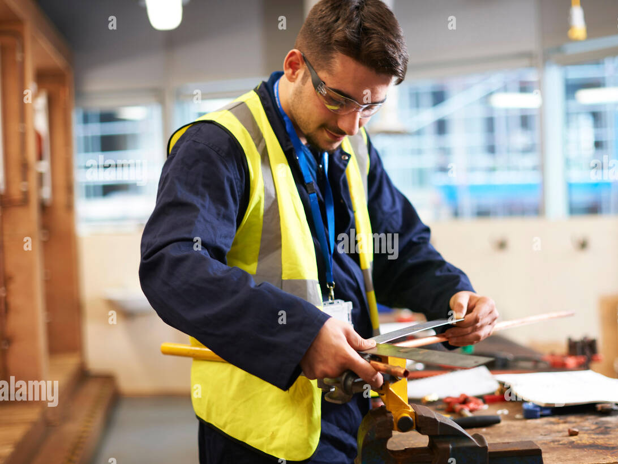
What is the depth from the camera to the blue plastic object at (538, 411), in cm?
158.3
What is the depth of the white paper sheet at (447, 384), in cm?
195.1
